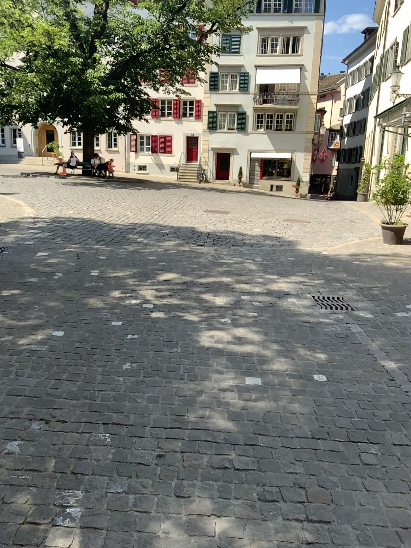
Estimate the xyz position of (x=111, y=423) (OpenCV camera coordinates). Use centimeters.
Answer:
(-51, 81, 245)

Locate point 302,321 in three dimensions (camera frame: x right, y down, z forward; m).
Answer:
(0.92, 0.47, 4.39)

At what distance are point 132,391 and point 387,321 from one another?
2788 mm

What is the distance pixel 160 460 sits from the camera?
2.18 meters

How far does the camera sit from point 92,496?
6.28ft

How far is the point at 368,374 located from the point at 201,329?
1426 millimetres

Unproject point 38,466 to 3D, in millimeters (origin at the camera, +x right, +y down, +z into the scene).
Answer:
(-762, 882, 2076)

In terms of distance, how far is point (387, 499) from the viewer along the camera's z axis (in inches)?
79.7

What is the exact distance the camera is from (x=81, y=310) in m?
4.23

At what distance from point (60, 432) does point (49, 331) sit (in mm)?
1456

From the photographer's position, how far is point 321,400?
286cm

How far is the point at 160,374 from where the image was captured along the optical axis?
3078mm

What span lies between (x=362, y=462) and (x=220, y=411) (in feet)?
2.64

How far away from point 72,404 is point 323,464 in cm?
140

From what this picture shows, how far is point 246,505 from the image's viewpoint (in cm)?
192

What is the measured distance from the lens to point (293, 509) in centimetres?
191

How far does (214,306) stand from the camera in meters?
4.69

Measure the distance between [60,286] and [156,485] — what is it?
328 centimetres
